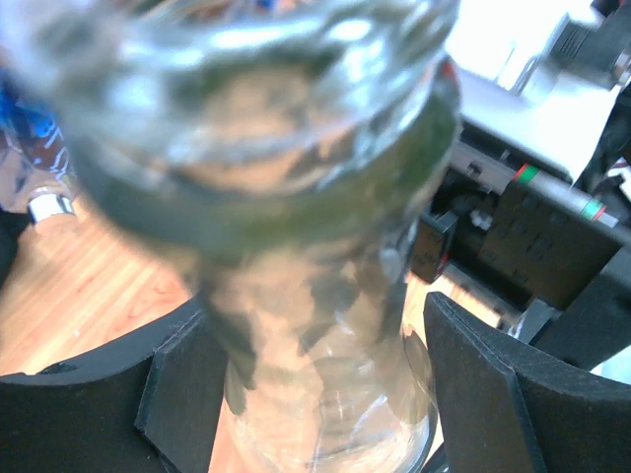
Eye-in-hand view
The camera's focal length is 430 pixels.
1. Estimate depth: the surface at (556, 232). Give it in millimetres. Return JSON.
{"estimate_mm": 142}
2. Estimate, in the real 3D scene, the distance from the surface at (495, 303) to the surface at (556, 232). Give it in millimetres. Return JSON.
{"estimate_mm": 71}
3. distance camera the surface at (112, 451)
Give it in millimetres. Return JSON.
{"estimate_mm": 67}
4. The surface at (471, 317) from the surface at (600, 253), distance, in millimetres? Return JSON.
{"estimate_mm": 58}
